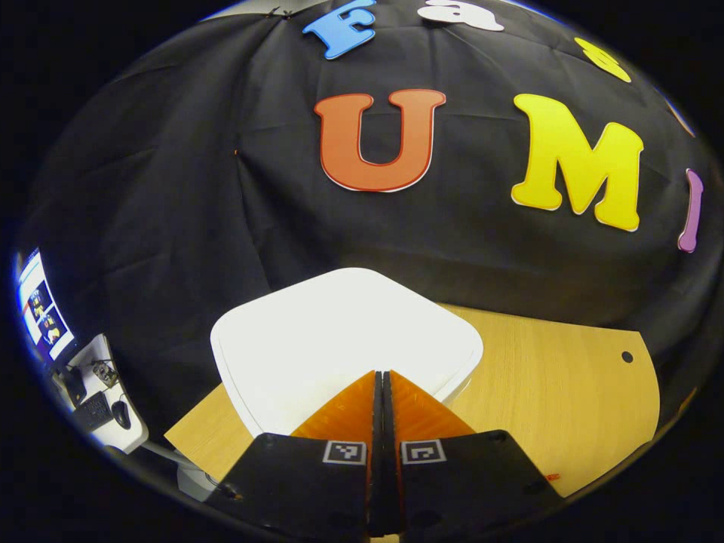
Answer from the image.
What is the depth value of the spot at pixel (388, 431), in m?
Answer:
That's 0.080 meters.
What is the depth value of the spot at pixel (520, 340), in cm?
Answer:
That's 46.0 centimeters.
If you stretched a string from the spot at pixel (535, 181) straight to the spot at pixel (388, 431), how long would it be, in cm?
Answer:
They're about 50.8 centimeters apart.
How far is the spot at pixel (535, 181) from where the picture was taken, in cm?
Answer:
35.2 centimeters or so.
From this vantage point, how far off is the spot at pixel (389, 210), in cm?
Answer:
50.2 centimeters.
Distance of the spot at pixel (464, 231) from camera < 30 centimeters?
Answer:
No
